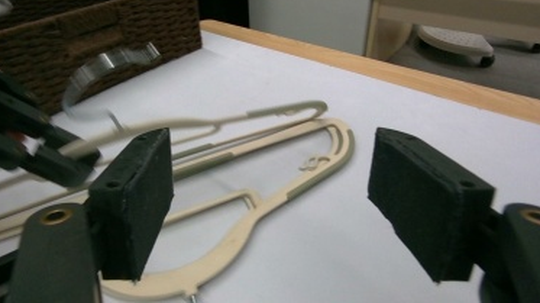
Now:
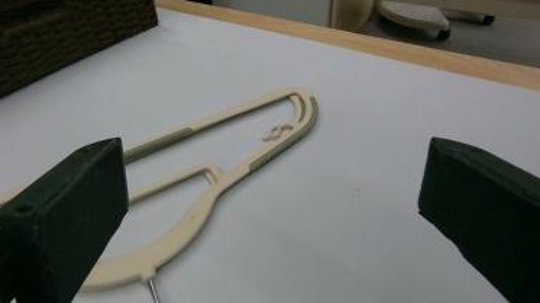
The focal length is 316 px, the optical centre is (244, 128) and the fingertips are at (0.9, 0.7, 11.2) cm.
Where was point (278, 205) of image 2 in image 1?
[314, 235]
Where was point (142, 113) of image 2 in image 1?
[186, 135]
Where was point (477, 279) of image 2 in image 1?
out of view
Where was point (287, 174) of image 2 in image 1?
[323, 205]
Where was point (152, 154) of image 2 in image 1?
[194, 175]
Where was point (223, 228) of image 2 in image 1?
[261, 253]
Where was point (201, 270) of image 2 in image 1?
[240, 292]
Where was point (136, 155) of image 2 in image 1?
[180, 176]
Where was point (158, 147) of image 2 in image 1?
[200, 169]
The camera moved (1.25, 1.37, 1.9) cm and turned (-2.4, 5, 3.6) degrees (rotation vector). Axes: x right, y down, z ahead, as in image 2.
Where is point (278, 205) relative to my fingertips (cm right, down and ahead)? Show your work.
Match in image 1: (314, 235)
Lens distortion: small
With the camera's turn undone = (314, 235) rotated by (2.4, -5, -3.6) degrees = (291, 215)
Parallax in x = 291 - 278 = 13 px
Pixels from centre = 291 - 244 = 47 px
Depth = (focal length * move right - pixels from centre * move ahead) / parallax = (316 * 1.25 - 47 * 1.9) / 13 = (395 - 89.3) / 13 = 305.7 / 13 = 23.5 cm
Right of the camera = (x - centre x) * depth / focal length = (278 - 244) * 23.5 / 316 = 2.5 cm
Down from the camera = (y - centre y) * depth / focal length = (205 - 128) * 23.5 / 316 = 5.7 cm
Offset = (right, down, depth) - fingertips = (2.5, 5.7, 23.5) - (0.9, 0.7, 11.2) = (1.6, 5.0, 12.3) cm
Between the fingers? no
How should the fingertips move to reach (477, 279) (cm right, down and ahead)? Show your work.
Match in image 1: out of view, so can't triangulate
Estimated depth ~ 19.0 cm
Right of the camera ~ 14.2 cm
Down from the camera ~ 9.2 cm
Offset = (right, down, depth) - fingertips = (14.2, 9.2, 19.0) - (0.9, 0.7, 11.2) = (13.3, 8.5, 7.8) cm
Between the fingers? no
